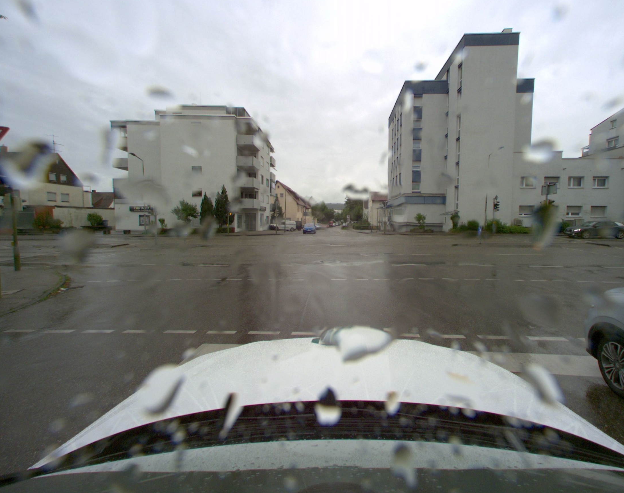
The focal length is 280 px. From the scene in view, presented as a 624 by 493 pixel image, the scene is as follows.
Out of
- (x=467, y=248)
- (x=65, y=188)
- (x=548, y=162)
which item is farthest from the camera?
(x=65, y=188)

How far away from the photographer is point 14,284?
370 inches

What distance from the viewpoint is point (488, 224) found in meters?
27.9

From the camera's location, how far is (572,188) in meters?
29.0

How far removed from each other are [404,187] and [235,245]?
79.6ft

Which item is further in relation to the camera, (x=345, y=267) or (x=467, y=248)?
(x=467, y=248)

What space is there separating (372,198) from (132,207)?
5354cm

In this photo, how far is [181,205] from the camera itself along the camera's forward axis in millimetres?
33709

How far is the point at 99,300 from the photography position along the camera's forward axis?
7086 millimetres

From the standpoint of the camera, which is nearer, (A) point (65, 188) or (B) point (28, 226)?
(B) point (28, 226)

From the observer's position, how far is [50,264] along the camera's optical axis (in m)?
14.7

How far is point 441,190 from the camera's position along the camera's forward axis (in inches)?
1388

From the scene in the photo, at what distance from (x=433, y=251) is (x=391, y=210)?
1258 inches

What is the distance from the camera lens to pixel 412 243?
20708 millimetres

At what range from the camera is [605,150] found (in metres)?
30.7

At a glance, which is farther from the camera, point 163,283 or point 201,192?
point 201,192

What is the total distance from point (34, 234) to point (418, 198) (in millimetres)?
44939

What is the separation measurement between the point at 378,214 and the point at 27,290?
230 feet

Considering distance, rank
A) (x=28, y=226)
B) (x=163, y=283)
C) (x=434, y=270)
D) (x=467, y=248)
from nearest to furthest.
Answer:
1. (x=163, y=283)
2. (x=434, y=270)
3. (x=467, y=248)
4. (x=28, y=226)

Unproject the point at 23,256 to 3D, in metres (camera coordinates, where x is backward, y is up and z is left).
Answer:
(-17.81, -0.52, 17.13)

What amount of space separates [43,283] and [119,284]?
2378mm

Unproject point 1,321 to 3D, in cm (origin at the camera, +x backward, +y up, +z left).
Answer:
(-568, -137, 578)

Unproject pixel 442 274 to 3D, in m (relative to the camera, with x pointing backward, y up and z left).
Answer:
(-9.60, -0.97, -4.65)
